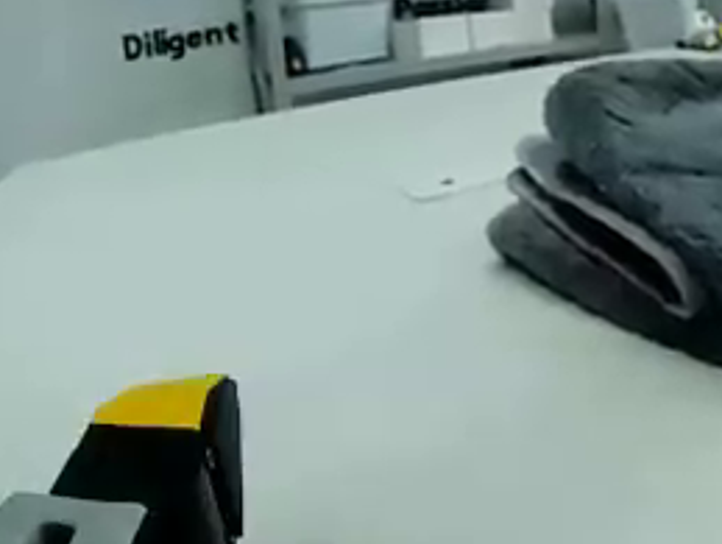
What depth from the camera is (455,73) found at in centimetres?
272.0

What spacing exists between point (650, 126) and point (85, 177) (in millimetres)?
647

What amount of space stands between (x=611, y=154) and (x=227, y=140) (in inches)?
24.56

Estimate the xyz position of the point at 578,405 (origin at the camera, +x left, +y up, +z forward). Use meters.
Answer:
(-0.065, -0.044, 0.176)

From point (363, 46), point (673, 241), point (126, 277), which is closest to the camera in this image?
point (673, 241)

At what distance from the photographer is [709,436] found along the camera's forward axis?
0.14 meters

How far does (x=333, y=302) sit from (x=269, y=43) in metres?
1.80

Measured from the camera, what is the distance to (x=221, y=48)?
2.41 meters

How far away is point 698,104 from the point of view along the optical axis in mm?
260

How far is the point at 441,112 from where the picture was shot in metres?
0.71

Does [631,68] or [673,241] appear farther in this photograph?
[631,68]

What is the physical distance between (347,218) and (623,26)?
7.506 feet

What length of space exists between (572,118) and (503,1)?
258.7 centimetres

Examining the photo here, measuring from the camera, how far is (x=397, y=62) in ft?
7.02

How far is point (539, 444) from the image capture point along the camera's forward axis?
0.542ft

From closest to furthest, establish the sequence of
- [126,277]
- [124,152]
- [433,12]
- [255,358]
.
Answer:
[255,358], [126,277], [124,152], [433,12]

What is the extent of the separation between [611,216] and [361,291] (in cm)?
12.4

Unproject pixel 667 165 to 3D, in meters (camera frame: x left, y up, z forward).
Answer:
(-0.124, 0.041, 0.214)

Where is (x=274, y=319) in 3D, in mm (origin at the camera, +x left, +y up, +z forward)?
(41, -23, 273)

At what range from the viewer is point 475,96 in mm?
816

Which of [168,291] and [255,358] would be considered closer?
[255,358]

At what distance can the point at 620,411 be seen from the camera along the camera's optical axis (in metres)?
0.17

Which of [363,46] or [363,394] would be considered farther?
[363,46]
